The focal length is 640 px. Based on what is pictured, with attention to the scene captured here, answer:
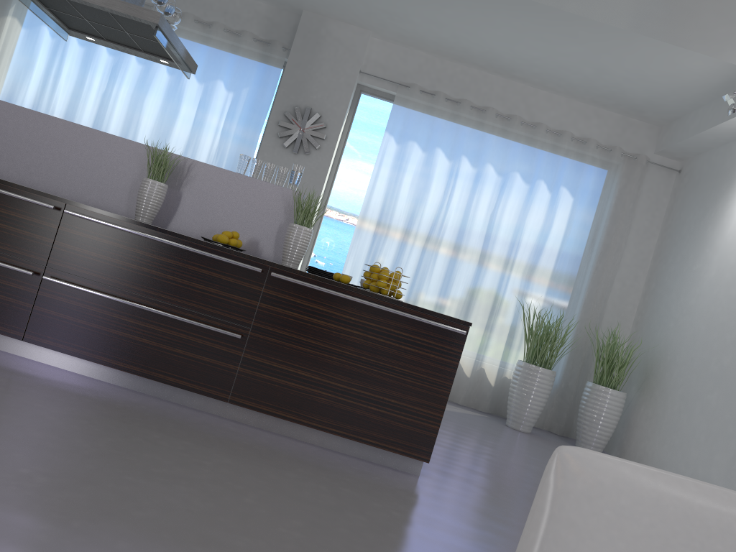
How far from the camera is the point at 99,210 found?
3.29 metres

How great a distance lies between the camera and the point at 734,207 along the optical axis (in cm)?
559

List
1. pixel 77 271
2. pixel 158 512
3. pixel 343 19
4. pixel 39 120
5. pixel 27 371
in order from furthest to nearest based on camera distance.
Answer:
1. pixel 343 19
2. pixel 39 120
3. pixel 77 271
4. pixel 27 371
5. pixel 158 512

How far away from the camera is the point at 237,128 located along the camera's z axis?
6.77 meters

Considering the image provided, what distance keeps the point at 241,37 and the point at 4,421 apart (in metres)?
5.35

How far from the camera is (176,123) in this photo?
22.2 ft

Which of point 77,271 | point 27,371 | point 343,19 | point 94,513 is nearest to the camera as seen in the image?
point 94,513

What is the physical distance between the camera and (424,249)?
6726 mm

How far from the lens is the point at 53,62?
6703 millimetres

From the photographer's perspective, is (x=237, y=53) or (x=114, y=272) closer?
(x=114, y=272)

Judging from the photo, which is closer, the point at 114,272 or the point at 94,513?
the point at 94,513

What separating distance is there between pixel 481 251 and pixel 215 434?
433 cm

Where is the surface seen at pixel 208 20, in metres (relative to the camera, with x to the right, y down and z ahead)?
(-1.71, -2.74, 6.83)

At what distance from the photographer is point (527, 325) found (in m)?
6.23

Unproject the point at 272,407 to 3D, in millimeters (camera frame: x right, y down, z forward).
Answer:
(-492, 677, 3290)

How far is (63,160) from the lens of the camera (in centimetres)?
376

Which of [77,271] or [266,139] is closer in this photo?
[77,271]

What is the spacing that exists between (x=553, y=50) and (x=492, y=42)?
58 centimetres

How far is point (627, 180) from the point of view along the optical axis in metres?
6.83

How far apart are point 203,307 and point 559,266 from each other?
14.9 feet

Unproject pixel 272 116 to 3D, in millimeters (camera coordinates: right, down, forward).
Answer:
(-997, -1674, 6670)

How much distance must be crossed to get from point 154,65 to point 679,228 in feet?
18.7

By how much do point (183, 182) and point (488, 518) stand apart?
249cm
